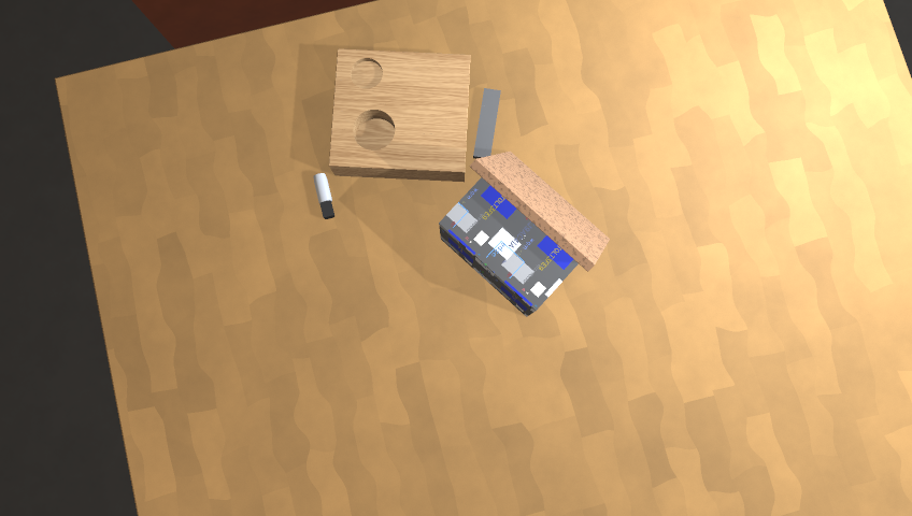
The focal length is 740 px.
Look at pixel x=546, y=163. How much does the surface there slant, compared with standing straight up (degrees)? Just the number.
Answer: 90
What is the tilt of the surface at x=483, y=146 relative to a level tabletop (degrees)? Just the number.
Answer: 0
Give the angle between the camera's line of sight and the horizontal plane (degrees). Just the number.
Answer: 82
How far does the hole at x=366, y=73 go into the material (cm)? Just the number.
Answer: 0.8
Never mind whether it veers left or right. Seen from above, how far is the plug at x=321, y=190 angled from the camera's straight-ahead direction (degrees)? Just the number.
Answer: 15
